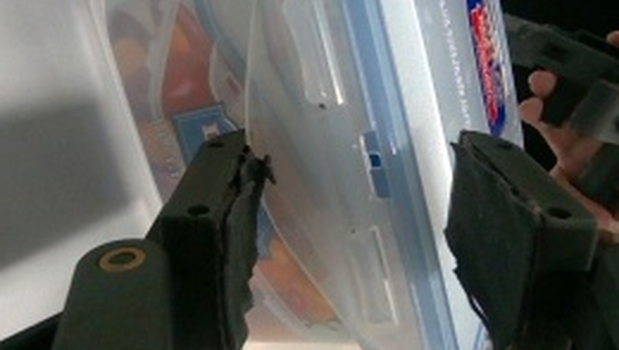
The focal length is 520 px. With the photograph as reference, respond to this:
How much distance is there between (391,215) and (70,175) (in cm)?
7.1

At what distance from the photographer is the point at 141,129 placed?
0.399 ft

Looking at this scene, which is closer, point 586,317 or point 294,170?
point 586,317

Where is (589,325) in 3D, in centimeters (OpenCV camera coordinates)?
(3.6, 1.9, 6.7)

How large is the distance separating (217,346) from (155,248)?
0.69 inches

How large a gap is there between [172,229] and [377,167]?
3.3 centimetres

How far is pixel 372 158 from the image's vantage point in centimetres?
8.2

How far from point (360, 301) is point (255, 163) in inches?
1.23

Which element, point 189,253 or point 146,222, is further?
point 146,222

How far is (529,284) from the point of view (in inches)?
2.83

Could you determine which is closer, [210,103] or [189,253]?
[189,253]

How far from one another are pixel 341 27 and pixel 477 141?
3.5 centimetres

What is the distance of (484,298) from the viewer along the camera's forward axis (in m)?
0.084

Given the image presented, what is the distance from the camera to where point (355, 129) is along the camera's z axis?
0.265 ft

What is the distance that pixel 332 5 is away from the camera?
75 millimetres

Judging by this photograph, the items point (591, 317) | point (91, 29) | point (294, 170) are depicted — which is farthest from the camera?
point (91, 29)

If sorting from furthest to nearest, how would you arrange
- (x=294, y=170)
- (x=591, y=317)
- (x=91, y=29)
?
(x=91, y=29) → (x=294, y=170) → (x=591, y=317)

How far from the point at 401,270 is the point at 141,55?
0.223 ft

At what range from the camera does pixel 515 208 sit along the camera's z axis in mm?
74

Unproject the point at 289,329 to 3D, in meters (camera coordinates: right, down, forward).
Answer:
(-0.004, 0.032, 0.108)

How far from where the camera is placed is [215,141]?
0.098 m

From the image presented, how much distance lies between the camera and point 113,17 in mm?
112

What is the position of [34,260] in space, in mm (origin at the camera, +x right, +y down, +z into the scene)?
(-54, 17, 102)
